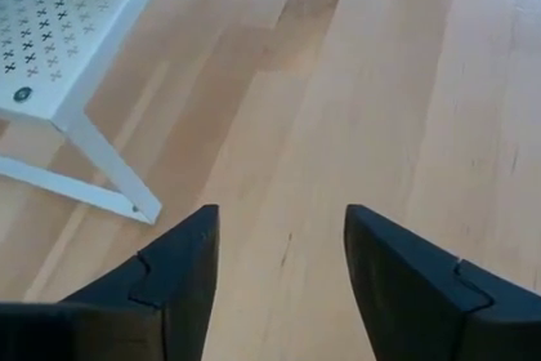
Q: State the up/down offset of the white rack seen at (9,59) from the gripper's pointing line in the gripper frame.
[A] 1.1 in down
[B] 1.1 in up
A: B
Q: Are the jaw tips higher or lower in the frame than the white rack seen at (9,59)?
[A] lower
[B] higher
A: A
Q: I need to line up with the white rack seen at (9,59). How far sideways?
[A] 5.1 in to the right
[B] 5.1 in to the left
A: B
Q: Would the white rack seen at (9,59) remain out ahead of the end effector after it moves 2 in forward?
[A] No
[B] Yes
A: B
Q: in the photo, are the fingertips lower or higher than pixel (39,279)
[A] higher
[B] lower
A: A
